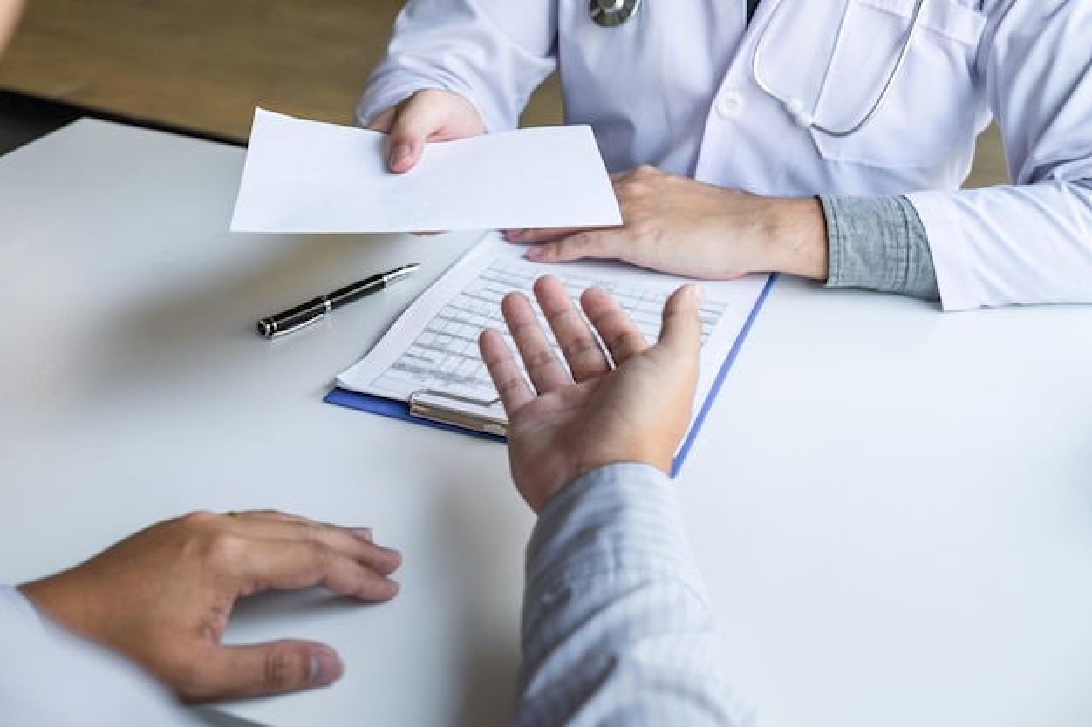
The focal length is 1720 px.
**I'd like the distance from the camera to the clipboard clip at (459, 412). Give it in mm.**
About 1025 mm.

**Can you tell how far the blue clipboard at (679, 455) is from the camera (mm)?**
About 1005 mm.

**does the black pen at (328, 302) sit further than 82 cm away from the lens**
Yes.

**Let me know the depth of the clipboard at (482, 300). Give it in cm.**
About 113.8 cm.

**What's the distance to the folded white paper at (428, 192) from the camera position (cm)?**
About 109.4 cm.

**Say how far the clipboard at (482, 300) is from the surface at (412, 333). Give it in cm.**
About 5.9 cm.

